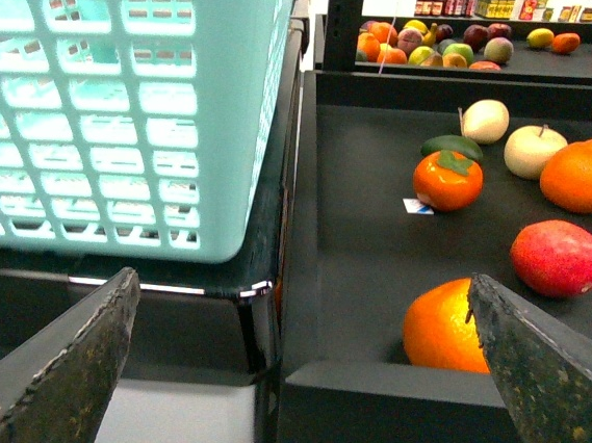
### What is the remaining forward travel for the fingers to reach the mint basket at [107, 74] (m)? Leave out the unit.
0.075

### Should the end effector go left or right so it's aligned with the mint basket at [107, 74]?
left

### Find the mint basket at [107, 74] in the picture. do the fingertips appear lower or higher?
lower

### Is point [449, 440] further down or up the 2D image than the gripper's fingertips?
down

